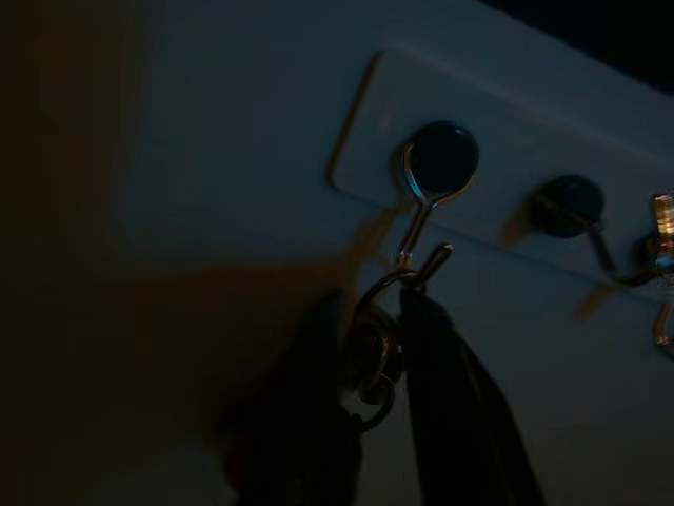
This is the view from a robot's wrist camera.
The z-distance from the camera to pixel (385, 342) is 10.9 cm.
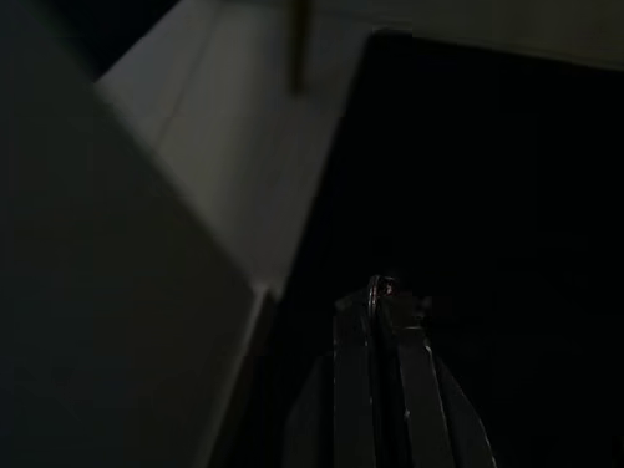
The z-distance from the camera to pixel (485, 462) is 6.9 cm.
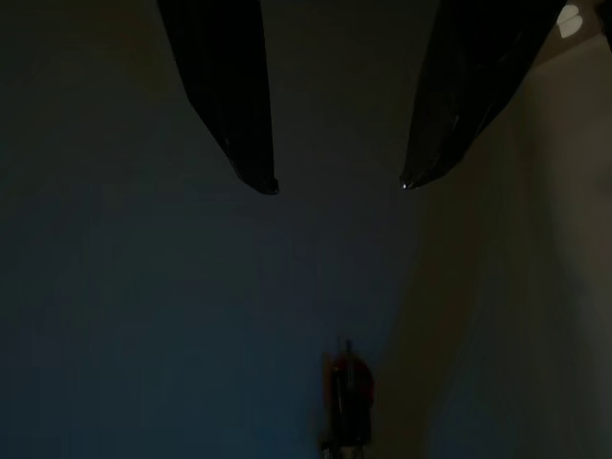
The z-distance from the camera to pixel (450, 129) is 8.2 cm.
